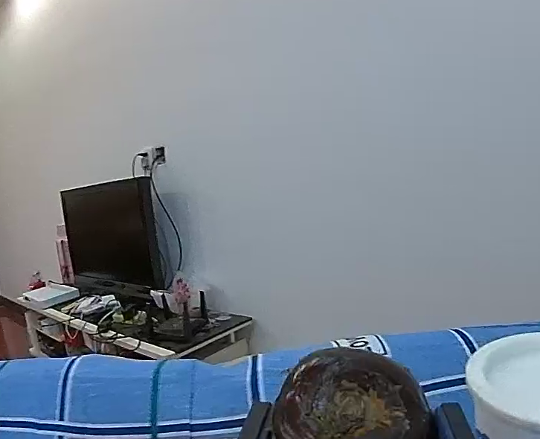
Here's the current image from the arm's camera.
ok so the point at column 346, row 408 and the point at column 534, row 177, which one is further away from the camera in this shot It's the point at column 534, row 177.
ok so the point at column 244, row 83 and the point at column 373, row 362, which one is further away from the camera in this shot It's the point at column 244, row 83.
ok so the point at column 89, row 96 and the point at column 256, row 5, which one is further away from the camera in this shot It's the point at column 89, row 96.
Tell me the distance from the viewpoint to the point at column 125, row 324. Estimated at 1.61 meters.
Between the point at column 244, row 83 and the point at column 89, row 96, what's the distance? It comes to 1.11 meters.
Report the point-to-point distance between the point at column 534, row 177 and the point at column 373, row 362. Roughly 1.05 meters in a straight line.
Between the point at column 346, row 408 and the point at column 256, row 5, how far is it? Roughly 1.57 meters.
